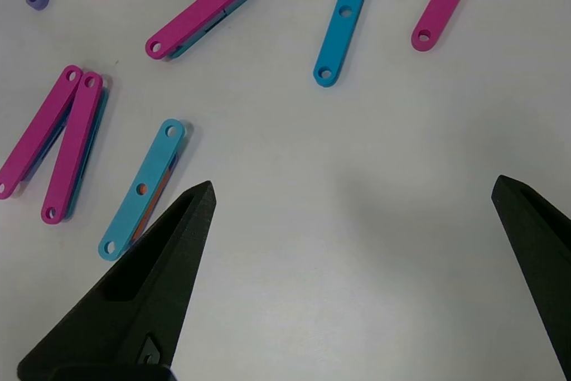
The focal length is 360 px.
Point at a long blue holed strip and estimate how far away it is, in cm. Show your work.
Location: (126, 227)
Edge pixels: (109, 260), (181, 123)
Size in pixels = sqrt((181 - 109)^2 + (260 - 123)^2) = 155 px
Real size: about 11.7 cm
Depth = focal length * real size / size in pixels = 360 * 11.7 / 155 = 27.2 cm
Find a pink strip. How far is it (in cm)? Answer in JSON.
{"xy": [24, 154], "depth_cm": 30.0}
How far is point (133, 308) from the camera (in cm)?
7.5
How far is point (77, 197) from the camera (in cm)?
30.0
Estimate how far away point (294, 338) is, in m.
0.252
